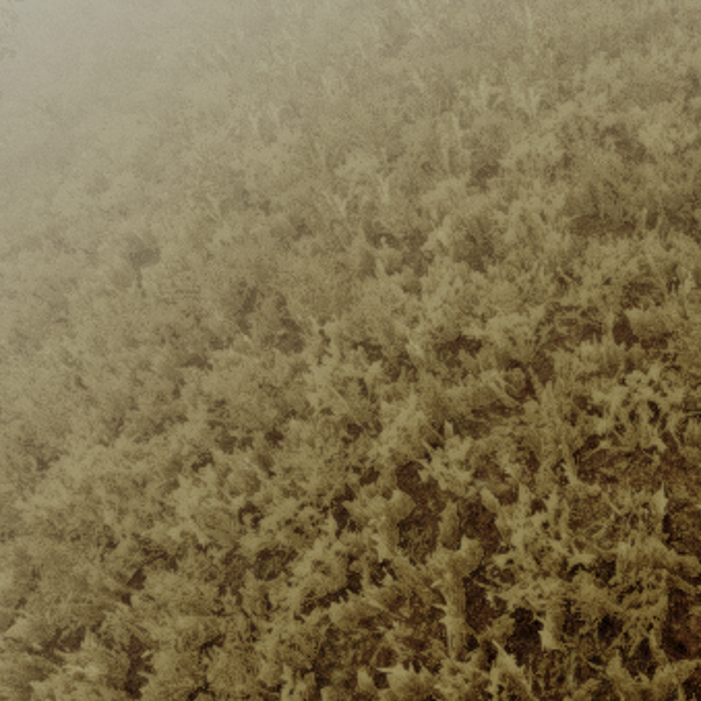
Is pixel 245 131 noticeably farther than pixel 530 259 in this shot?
Yes

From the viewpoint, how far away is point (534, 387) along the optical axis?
14.3ft

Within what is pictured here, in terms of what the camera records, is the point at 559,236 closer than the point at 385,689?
No

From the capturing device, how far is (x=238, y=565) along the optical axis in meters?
4.87

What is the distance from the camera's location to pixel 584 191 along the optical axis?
208 inches

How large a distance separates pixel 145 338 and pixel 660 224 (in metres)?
4.49

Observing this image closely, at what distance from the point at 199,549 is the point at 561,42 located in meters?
6.01

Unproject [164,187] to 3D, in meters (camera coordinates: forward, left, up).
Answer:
(8.41, 2.29, 2.09)

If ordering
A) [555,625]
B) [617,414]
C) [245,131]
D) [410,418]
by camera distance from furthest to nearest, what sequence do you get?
[245,131] > [410,418] > [617,414] > [555,625]

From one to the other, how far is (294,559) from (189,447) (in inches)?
52.2

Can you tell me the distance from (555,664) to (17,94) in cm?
1414

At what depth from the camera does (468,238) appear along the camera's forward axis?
5.79m

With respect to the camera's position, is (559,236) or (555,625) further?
(559,236)

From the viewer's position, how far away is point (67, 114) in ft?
37.5

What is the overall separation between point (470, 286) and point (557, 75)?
113 inches

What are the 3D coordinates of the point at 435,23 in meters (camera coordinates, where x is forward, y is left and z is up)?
(7.73, -1.07, 4.11)

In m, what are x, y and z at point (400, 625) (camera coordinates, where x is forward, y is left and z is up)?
(4.14, -0.32, -1.56)

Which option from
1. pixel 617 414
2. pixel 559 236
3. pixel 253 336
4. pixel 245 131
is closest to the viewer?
pixel 617 414

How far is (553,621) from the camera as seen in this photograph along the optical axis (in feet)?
11.8

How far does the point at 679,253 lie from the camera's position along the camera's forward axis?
15.0ft

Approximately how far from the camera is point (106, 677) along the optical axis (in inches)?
179

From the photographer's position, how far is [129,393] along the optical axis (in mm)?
6177

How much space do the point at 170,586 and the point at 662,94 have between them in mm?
5721
